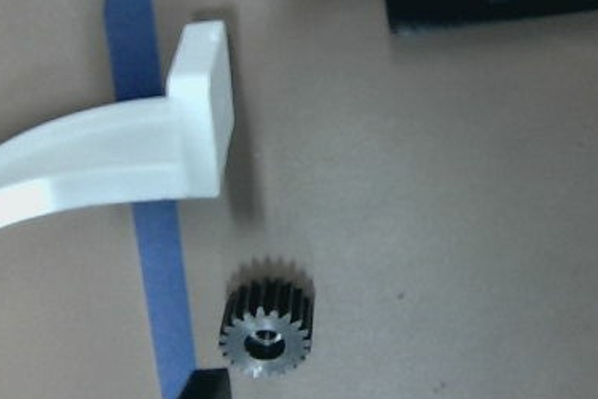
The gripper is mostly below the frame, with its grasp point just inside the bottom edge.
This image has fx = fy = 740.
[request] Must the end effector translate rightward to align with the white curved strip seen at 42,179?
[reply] no
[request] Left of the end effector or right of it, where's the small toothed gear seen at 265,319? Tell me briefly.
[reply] It's left for the small toothed gear seen at 265,319.
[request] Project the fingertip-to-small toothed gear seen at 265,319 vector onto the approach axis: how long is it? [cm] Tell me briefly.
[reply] 1.0 centimeters or so.
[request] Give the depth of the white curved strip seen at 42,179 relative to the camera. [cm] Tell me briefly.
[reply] Somewhere near 13.5 centimeters.
